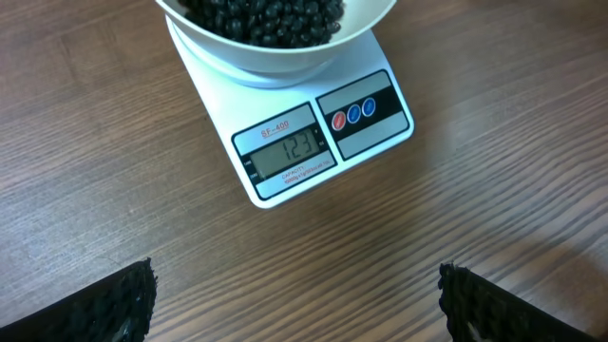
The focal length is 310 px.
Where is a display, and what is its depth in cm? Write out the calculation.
Pixel: (296, 147)
Edges: (256, 167), (314, 138)
Apparent size = √((314 - 256)² + (167 - 138)²) = 65 px
Actual size ≈ 5.1 cm
Depth = focal length × actual size / apparent size = 310 × 5.1 / 65 = 24.3 cm
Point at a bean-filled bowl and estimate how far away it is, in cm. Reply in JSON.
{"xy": [271, 36], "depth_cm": 20.6}
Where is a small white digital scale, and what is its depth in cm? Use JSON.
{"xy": [305, 128], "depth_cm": 24.3}
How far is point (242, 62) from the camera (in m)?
0.181
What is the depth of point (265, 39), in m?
0.206
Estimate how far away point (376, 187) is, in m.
0.269
